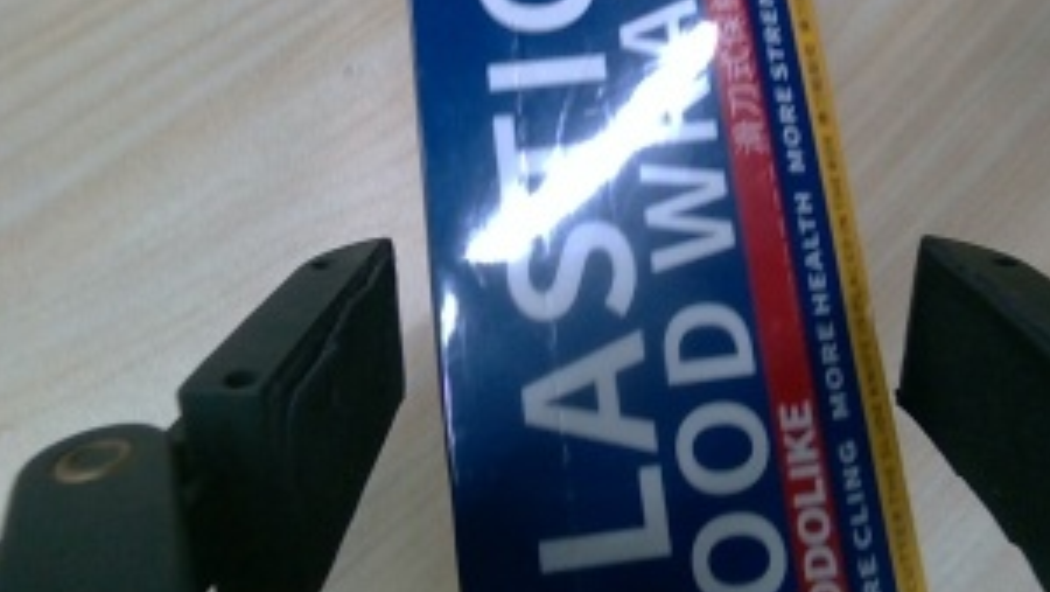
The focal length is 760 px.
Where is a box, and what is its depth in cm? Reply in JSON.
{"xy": [680, 509], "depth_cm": 8.0}
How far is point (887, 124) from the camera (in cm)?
15.4
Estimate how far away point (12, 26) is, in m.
0.132
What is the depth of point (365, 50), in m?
0.140
